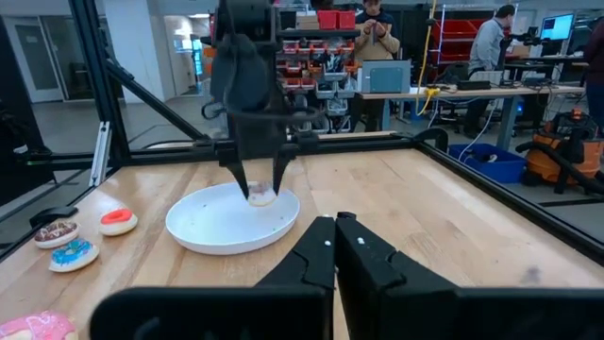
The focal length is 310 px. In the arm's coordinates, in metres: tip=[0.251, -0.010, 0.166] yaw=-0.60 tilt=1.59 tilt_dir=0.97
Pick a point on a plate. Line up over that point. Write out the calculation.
Plate: at (217, 226)
Where the gripper would land: below the image
Offset right in the image ≈ -0.144 m
Offset up in the image ≈ 0.300 m
Image right, in the arm's axes = (cos(yaw), sin(yaw)) = (cos(-0.60), sin(-0.60)) = (0.825, -0.565)
Image up, in the arm's axes = (-sin(yaw), cos(yaw)) = (0.565, 0.825)
Move = offset right × image right + offset up × image up = -0.144 × (0.825, -0.565) + 0.300 × (0.565, 0.825) = (0.051, 0.329) m
Target = tip + move = (0.251, -0.010) + (0.051, 0.329) = (0.302, 0.319) m
Length of the move = √(0.051² + 0.329²) = 0.333 m
Lined up before moving (within 0.02 m)? 0.333 ≥ 0.02, so no
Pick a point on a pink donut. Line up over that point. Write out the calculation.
Pink donut: at (47, 326)
Where the gripper would land: below the image
Offset right in the image ≈ -0.233 m
Offset up in the image ≈ 0.100 m
Image right, in the arm's axes = (cos(yaw), sin(yaw)) = (cos(-0.60), sin(-0.60)) = (0.825, -0.565)
Image up, in the arm's axes = (-sin(yaw), cos(yaw)) = (0.565, 0.825)
Move = offset right × image right + offset up × image up = -0.233 × (0.825, -0.565) + 0.100 × (0.565, 0.825) = (-0.136, 0.214) m
Target = tip + move = (0.251, -0.010) + (-0.136, 0.214) = (0.115, 0.204) m
Length of the move = √((-0.136)² + 0.214²) = 0.254 m
Lined up before moving (within 0.02 m)? 0.254 ≥ 0.02, so no
